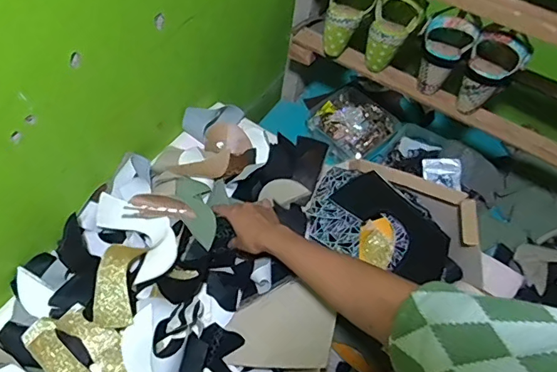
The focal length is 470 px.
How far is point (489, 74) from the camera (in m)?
0.718
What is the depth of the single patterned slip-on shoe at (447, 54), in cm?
77.3
